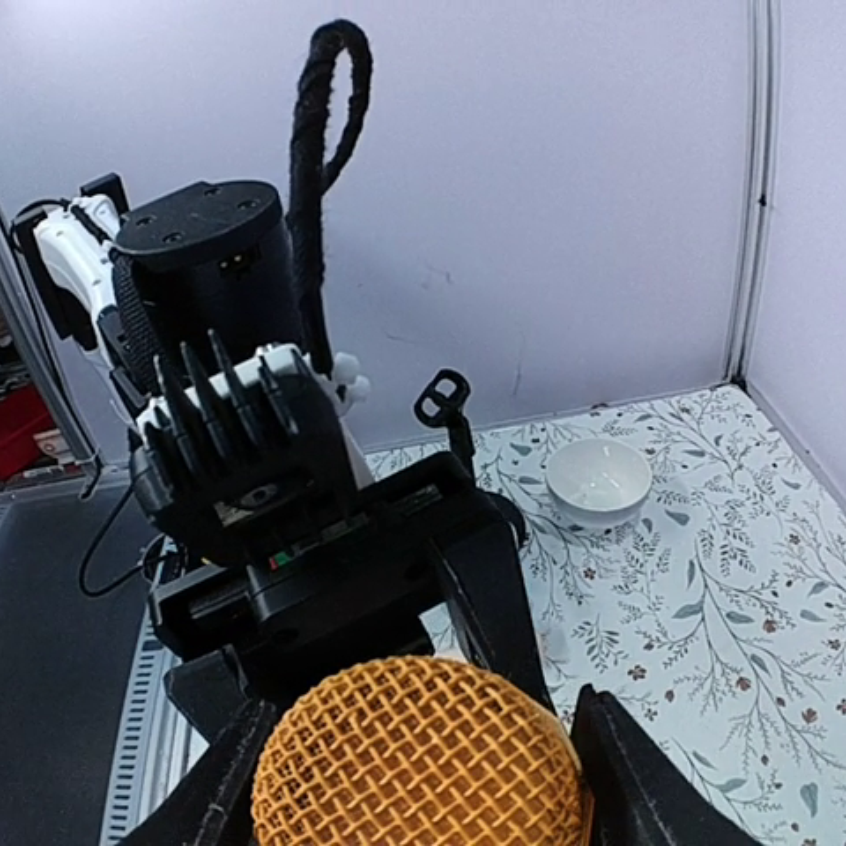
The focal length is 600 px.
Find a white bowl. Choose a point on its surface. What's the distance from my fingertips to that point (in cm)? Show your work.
Where the fingertips would meet: at (429, 726), depth ≈ 9.3 cm
White bowl: at (598, 476), depth ≈ 67.0 cm
Ahead = object depth - fingertip depth = 67.0 - 9.3 = 57.7 cm
Right of the fingertips ≈ 20.1 cm
Down from the fingertips ≈ 1.4 cm
Distance = √(ahead² + right² + down²) = √(57.7² + 20.1² + 1.4²) = 61.1 cm
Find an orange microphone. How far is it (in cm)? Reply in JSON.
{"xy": [406, 749], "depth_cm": 7.0}
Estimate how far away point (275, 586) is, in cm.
14.9
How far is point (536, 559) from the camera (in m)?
0.63
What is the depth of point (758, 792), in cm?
38.4
